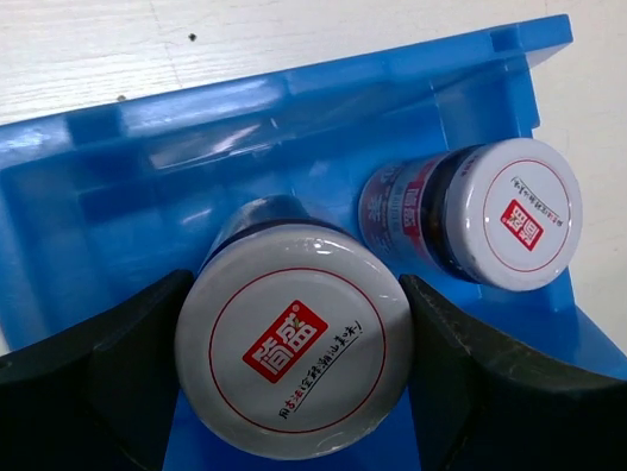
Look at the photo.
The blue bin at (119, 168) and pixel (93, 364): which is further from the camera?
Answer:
blue bin at (119, 168)
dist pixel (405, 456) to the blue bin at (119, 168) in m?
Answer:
0.185
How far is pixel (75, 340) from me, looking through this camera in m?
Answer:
0.090
